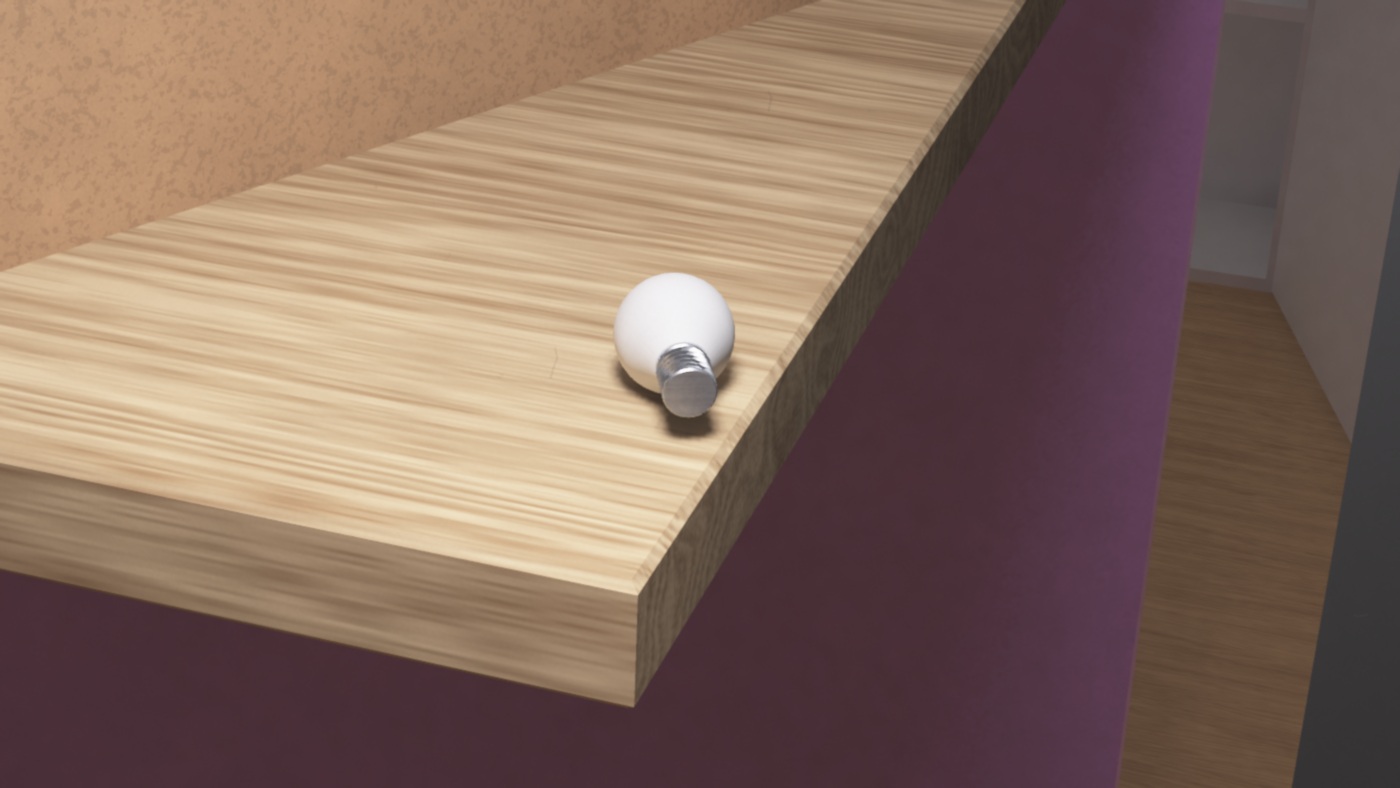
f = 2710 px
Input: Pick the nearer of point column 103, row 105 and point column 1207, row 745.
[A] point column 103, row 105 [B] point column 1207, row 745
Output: [A]
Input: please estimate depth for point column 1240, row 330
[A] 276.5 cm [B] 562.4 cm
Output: [A]
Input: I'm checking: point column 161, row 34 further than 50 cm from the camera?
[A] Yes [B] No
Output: [A]
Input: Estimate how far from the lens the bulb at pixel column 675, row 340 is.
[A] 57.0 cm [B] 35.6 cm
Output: [A]
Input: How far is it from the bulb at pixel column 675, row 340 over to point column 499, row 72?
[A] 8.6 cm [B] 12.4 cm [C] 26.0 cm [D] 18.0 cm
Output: [D]
